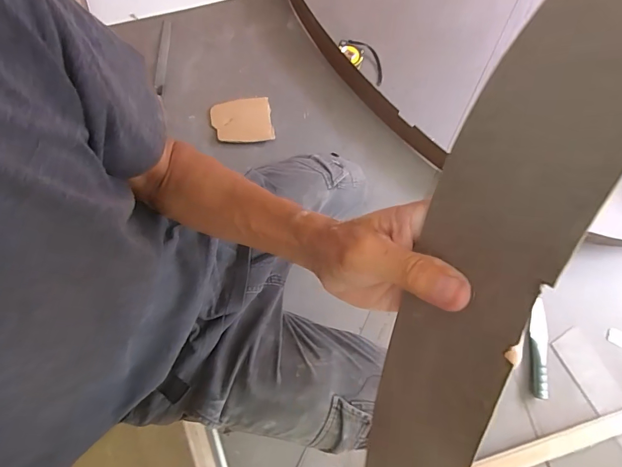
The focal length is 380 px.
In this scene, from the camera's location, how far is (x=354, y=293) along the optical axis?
258 mm

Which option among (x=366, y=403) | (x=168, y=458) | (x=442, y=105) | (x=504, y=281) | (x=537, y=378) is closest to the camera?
(x=504, y=281)

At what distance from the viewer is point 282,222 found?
11.71 inches

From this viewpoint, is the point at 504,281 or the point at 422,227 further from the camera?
the point at 422,227

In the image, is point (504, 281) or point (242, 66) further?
point (242, 66)

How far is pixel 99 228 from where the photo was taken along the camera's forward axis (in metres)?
0.26

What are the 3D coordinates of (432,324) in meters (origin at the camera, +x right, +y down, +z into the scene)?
(0.067, 0.050, 0.215)

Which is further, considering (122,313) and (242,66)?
(242,66)

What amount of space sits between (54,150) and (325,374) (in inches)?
16.30

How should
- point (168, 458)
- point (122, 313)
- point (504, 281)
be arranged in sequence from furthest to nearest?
point (168, 458), point (122, 313), point (504, 281)

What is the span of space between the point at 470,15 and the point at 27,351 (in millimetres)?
1150

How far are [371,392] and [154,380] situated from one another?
0.28 meters

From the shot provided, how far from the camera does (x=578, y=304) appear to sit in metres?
0.89

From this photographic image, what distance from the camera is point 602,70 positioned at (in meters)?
0.16

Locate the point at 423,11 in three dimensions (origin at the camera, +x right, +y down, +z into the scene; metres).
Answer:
(0.294, -0.582, 0.985)

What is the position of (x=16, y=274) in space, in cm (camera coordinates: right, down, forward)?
(-15.8, 2.2, 20.5)

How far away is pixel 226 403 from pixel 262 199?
0.999 feet

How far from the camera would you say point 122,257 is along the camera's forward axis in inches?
11.43

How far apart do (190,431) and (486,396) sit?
0.72m

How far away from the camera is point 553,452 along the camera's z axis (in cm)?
81.7

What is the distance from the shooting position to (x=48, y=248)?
22.1 cm

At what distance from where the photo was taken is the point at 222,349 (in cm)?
51.3

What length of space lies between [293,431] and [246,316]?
160 mm
